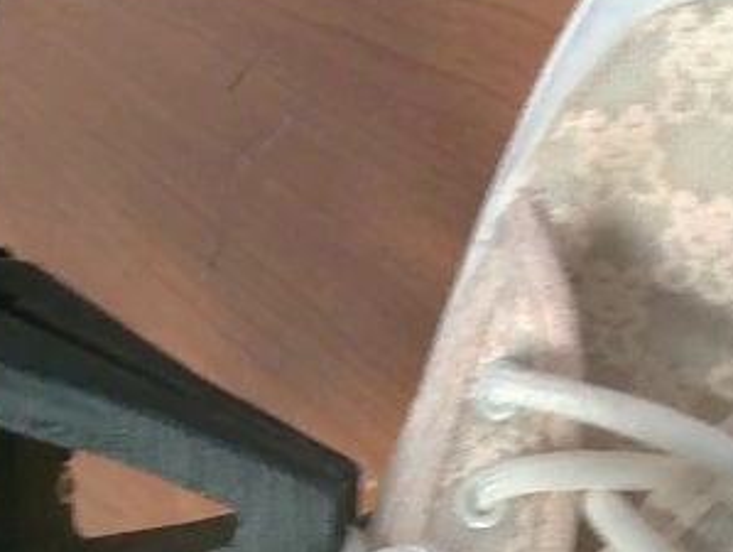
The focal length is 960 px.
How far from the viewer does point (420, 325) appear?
8.62 inches

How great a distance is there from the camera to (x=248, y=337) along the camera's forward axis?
26.3 centimetres

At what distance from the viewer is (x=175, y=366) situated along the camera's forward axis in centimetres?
15.9

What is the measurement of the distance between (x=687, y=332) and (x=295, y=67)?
0.543 ft

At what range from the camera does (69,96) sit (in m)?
0.370

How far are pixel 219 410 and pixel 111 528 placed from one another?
0.161 metres

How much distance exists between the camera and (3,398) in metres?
0.139

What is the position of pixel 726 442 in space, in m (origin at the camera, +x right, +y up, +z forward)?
(0.041, -0.019, 0.107)

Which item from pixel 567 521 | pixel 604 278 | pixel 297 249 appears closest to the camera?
pixel 567 521

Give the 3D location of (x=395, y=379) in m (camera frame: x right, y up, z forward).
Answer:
(0.007, -0.024, 0.221)

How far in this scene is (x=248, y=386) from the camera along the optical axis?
0.258m

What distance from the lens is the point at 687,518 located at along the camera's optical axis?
0.373 feet

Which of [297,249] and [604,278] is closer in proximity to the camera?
[604,278]

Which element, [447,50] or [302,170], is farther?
[302,170]

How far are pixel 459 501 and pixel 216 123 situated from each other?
0.187 m

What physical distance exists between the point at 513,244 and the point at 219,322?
5.80 inches

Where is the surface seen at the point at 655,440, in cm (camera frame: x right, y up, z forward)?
(3.5, -2.0, 11.2)

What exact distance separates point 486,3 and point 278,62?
0.249 ft

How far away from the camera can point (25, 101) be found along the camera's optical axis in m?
0.398

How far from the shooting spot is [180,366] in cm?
16.0

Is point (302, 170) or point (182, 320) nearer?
point (302, 170)

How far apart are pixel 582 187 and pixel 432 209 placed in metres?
0.085

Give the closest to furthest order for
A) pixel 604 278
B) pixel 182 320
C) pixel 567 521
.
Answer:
pixel 567 521
pixel 604 278
pixel 182 320
